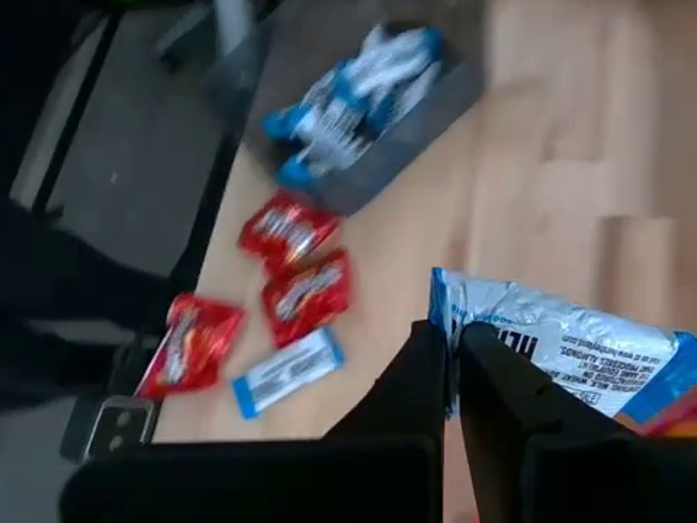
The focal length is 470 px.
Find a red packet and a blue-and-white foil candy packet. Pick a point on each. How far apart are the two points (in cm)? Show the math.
Red packet: at (205, 320), depth ≈ 37.0 cm
Blue-and-white foil candy packet: at (628, 363), depth ≈ 11.7 cm
Difference across the image ≈ 21.8 cm
Depth difference = 37.0 - 11.7 = 25.3 cm
Total distance = √(difference across the image² + depth difference²) = √(21.8² + 25.3²) = 33.4 cm
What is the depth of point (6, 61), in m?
1.719
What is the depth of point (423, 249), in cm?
35.5
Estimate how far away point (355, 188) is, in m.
0.352
